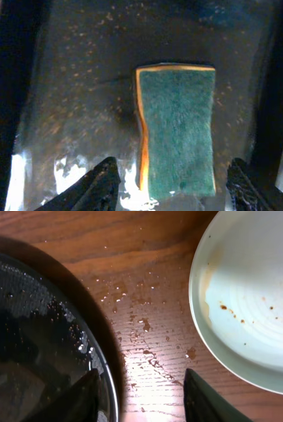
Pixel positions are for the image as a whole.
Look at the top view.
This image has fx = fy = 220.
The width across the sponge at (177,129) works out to 5 centimetres.
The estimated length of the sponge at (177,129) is 9 centimetres.
